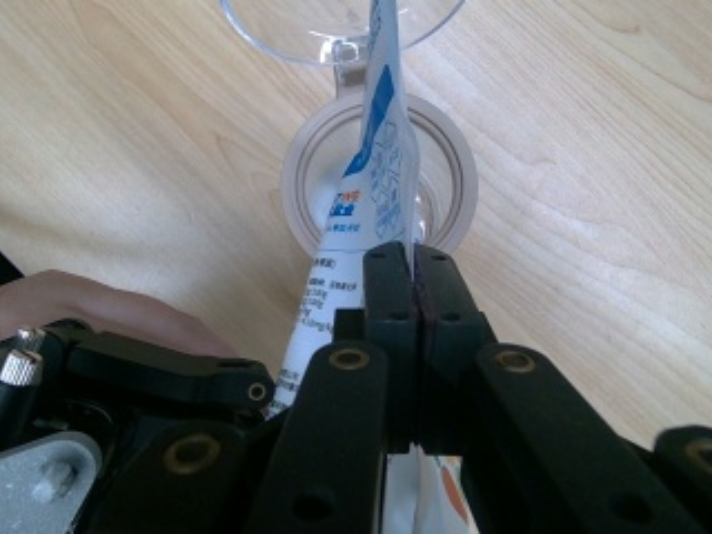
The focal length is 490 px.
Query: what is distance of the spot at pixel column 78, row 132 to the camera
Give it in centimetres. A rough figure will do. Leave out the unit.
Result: 29
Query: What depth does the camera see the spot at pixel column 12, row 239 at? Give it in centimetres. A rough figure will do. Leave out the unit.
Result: 29
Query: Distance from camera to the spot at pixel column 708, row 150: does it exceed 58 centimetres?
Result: no
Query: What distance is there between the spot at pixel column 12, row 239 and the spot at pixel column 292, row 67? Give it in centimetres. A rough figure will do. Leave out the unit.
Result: 20
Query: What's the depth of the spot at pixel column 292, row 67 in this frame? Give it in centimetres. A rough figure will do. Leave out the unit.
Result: 29
